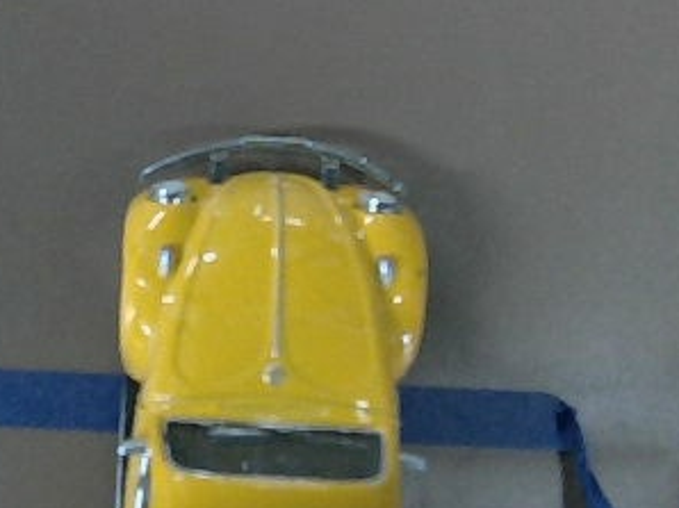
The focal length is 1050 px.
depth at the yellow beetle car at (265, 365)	147 millimeters.
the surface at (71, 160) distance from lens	183 millimeters.
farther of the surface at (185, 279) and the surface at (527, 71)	The surface at (527, 71).
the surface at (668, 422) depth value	199 millimeters.
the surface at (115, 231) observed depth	184 millimeters.
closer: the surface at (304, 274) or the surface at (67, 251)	The surface at (304, 274).
